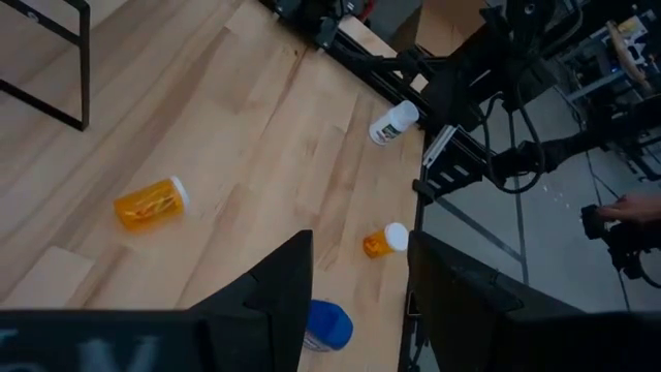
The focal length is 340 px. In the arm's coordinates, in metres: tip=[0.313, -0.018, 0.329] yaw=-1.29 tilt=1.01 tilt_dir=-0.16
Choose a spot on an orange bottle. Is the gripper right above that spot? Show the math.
Orange bottle: pixel (159, 202)
Going straight down, the gripper lands at: (166, 341)
Error right in the image ≈ -0.046 m
Error up in the image ≈ 0.138 m
Image right, in the arm's axes = (cos(yaw), sin(yaw)) = (cos(-1.29), sin(-1.29)) = (0.277, -0.961)
Image up, in the arm's axes = (-sin(yaw), cos(yaw)) = (0.961, 0.277)
Move = error right × image right + error up × image up = -0.046 × (0.277, -0.961) + 0.138 × (0.961, 0.277) = (0.120, 0.082) m
Target = tip + move = (0.313, -0.018) + (0.120, 0.082) = (0.433, 0.064) m
Distance to move = √(0.120² + 0.082²) = 0.145 m
Lined up (within 0.02 m)? 0.145 ≥ 0.02, so no
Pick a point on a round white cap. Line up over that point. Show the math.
Round white cap: pixel (396, 230)
Going straight down, the gripper lands at: (166, 341)
Error right in the image ≈ 0.285 m
Error up in the image ≈ 0.169 m
Image right, in the arm's axes = (cos(yaw), sin(yaw)) = (cos(-1.29), sin(-1.29)) = (0.277, -0.961)
Image up, in the arm's axes = (-sin(yaw), cos(yaw)) = (0.961, 0.277)
Move = error right × image right + error up × image up = 0.285 × (0.277, -0.961) + 0.169 × (0.961, 0.277) = (0.241, -0.227) m
Target = tip + move = (0.313, -0.018) + (0.241, -0.227) = (0.554, -0.245) m
Distance to move = √(0.241² + (-0.227)²) = 0.331 m
Already lined up (within 0.02 m)? 0.331 ≥ 0.02, so no
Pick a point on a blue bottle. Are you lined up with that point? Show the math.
Blue bottle: pixel (328, 330)
Going straight down, the gripper lands at: (166, 341)
Error right in the image ≈ 0.152 m
Error up in the image ≈ 0.013 m
Image right, in the arm's axes = (cos(yaw), sin(yaw)) = (cos(-1.29), sin(-1.29)) = (0.277, -0.961)
Image up, in the arm's axes = (-sin(yaw), cos(yaw)) = (0.961, 0.277)
Move = error right × image right + error up × image up = 0.152 × (0.277, -0.961) + 0.013 × (0.961, 0.277) = (0.055, -0.142) m
Target = tip + move = (0.313, -0.018) + (0.055, -0.142) = (0.368, -0.160) m
Distance to move = √(0.055² + (-0.142)²) = 0.152 m
Lined up (within 0.02 m)? 0.152 ≥ 0.02, so no
